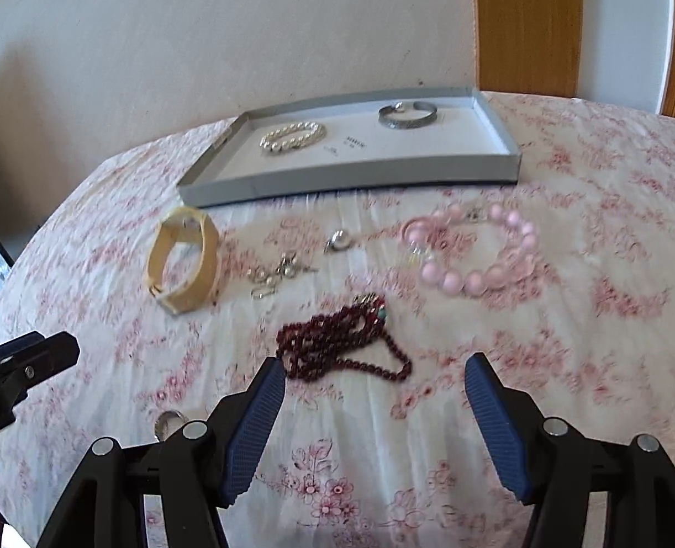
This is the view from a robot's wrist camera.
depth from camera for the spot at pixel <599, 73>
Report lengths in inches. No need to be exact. 13
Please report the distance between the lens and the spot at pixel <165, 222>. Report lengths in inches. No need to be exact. 9
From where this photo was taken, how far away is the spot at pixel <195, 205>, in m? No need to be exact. 0.29
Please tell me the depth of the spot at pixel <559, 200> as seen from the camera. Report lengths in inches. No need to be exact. 8
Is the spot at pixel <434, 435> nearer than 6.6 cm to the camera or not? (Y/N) N
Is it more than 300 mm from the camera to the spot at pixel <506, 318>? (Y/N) N
